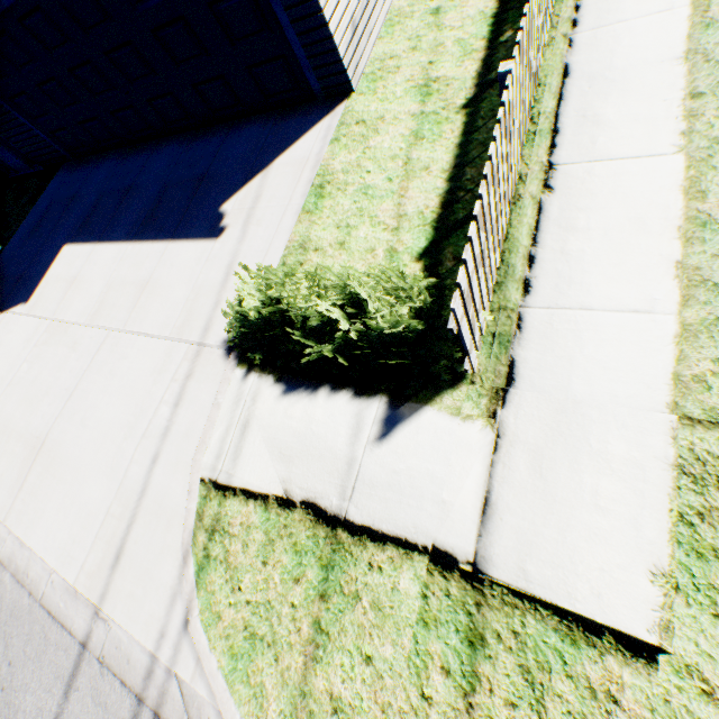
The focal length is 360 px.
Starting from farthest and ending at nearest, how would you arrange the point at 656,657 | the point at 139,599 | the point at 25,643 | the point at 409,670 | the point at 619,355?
the point at 25,643 > the point at 139,599 > the point at 619,355 > the point at 409,670 > the point at 656,657

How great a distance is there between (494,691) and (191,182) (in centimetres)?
870

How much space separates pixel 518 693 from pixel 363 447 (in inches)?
80.9

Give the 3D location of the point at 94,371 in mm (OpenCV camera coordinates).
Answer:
(-4370, 195, 5938)

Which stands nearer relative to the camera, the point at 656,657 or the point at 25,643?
the point at 656,657

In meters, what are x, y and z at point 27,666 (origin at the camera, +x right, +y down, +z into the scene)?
(-3.84, 3.55, 4.16)

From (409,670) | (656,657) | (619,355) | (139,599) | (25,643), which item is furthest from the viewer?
(25,643)

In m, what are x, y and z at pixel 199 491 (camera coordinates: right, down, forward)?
(-1.82, 1.50, 4.09)

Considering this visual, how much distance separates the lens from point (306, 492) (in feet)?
11.8

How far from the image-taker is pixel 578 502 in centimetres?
271

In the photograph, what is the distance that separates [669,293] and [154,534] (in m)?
5.72

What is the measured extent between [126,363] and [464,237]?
5.36 meters

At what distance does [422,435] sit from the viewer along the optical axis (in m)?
3.36

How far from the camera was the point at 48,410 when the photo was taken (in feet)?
19.5

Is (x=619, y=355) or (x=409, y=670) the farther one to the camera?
(x=619, y=355)

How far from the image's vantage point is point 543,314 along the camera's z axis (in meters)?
3.37

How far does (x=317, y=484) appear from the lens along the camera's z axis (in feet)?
11.7

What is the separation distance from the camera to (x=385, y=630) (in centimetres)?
286

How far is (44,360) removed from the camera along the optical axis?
671 centimetres

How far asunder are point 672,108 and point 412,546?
16.4 ft

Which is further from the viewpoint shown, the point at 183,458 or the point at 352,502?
the point at 183,458

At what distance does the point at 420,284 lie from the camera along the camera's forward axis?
3547 millimetres

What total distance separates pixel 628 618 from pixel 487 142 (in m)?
5.02
